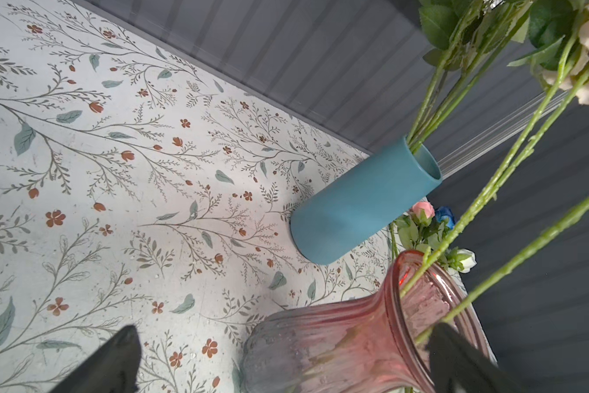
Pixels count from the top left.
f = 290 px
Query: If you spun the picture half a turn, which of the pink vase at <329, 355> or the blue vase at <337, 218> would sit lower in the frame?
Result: The blue vase.
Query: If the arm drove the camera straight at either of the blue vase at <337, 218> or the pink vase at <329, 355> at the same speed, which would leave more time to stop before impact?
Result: The blue vase.
